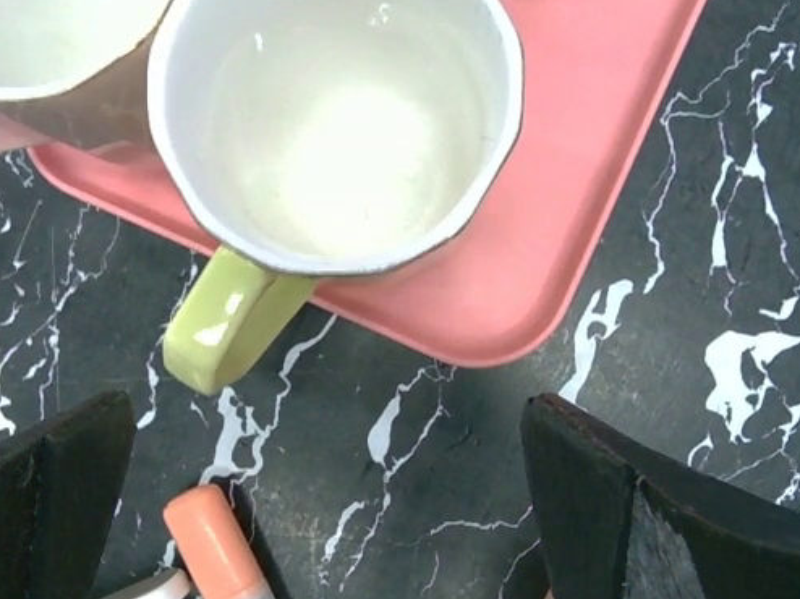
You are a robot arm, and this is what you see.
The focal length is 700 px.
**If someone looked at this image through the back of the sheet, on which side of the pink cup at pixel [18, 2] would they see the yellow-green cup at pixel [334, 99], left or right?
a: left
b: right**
a

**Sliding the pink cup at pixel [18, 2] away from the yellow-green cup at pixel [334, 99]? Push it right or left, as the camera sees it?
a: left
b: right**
a

